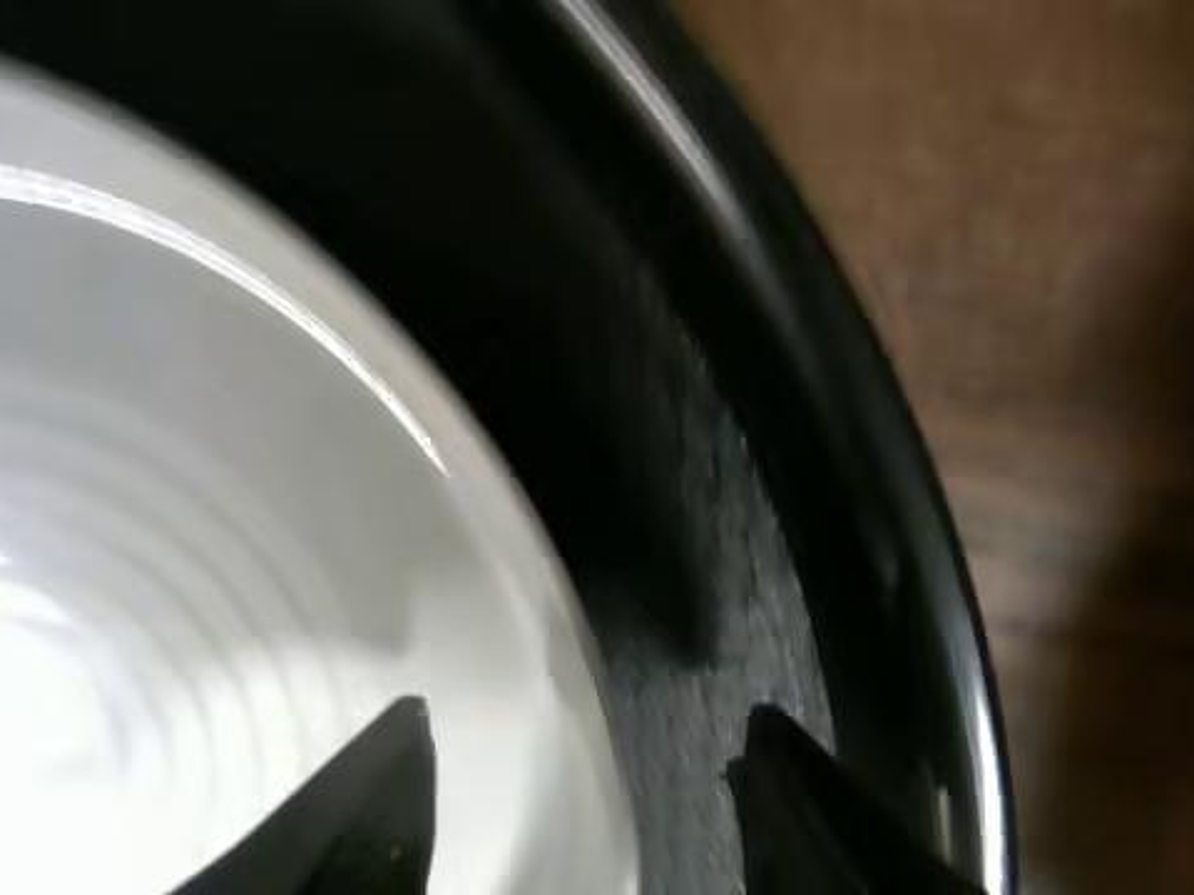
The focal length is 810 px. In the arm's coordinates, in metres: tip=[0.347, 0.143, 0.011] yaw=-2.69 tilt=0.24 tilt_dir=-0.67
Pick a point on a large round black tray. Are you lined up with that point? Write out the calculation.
Large round black tray: pixel (792, 498)
Spot straight below the gripper: (593, 680)
Error right in the picture ≈ 0.024 m
Error up in the picture ≈ 0.027 m
Picture right, in the arm's axes = (cos(yaw), sin(yaw)) = (cos(-2.69), sin(-2.69)) = (-0.900, -0.436)
Picture up, in the arm's axes = (-sin(yaw), cos(yaw)) = (0.436, -0.900)
Move = error right × picture right + error up × picture up = 0.024 × (-0.900, -0.436) + 0.027 × (0.436, -0.900) = (-0.010, -0.035) m
Target = tip + move = (0.347, 0.143) + (-0.010, -0.035) = (0.337, 0.108) m
Distance to move = √((-0.010)² + (-0.035)²) = 0.036 m
Lined up (within 0.02 m)? 0.036 ≥ 0.02, so no
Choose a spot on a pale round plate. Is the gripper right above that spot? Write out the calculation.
Pale round plate: pixel (90, 498)
Spot straight below the gripper: (593, 680)
Error right in the picture ≈ -0.070 m
Error up in the picture ≈ 0.022 m
Picture right, in the arm's axes = (cos(yaw), sin(yaw)) = (cos(-2.69), sin(-2.69)) = (-0.900, -0.436)
Picture up, in the arm's axes = (-sin(yaw), cos(yaw)) = (0.436, -0.900)
Move = error right × picture right + error up × picture up = -0.070 × (-0.900, -0.436) + 0.022 × (0.436, -0.900) = (0.073, 0.011) m
Target = tip + move = (0.347, 0.143) + (0.073, 0.011) = (0.420, 0.154) m
Distance to move = √(0.073² + 0.011²) = 0.074 m
Lined up (within 0.02 m)? 0.074 ≥ 0.02, so no
